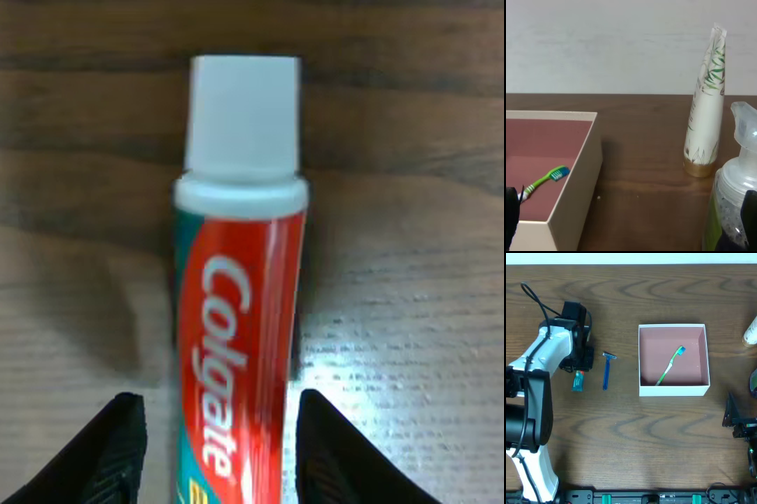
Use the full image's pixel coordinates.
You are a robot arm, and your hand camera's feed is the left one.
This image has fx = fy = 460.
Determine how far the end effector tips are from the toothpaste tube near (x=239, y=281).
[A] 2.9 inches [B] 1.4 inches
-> [B] 1.4 inches
